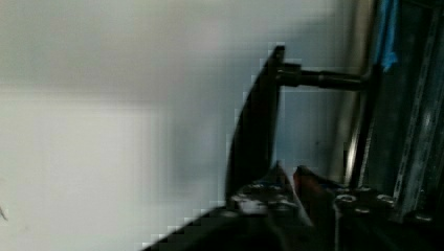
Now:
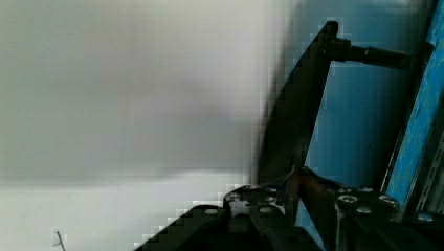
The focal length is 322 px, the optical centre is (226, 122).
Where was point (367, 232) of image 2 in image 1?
on the gripper
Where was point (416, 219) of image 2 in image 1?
on the gripper
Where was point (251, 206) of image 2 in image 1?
on the gripper
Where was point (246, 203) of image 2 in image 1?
on the gripper
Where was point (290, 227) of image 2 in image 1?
on the gripper
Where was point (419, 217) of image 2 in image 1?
on the gripper
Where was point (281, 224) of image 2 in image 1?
on the gripper
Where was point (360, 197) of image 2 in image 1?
on the gripper
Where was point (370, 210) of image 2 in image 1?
on the gripper
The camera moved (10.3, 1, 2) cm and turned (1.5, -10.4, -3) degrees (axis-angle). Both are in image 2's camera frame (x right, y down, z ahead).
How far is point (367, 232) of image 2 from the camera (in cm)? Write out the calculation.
Match in image 1: it moves with the camera, so can't triangulate
Estimated depth ≈ 10.2 cm
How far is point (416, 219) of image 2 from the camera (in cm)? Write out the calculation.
Match in image 1: it moves with the camera, so can't triangulate
Estimated depth ≈ 10.8 cm
